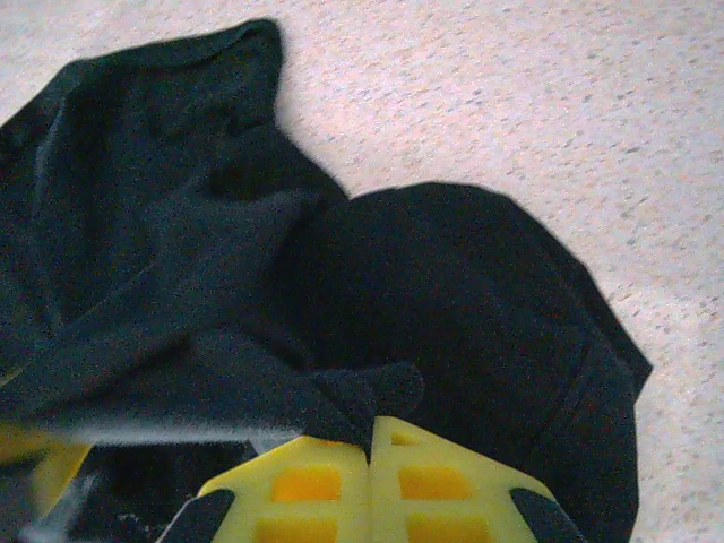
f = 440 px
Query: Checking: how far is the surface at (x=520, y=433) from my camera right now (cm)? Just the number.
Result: 24.2
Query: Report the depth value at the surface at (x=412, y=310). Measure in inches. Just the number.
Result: 10.6
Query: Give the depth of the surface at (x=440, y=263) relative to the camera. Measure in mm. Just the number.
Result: 274
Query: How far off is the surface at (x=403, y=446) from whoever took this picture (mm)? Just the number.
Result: 77
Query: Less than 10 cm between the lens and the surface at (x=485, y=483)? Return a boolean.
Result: true
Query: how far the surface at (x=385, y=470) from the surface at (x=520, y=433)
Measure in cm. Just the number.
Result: 20.1
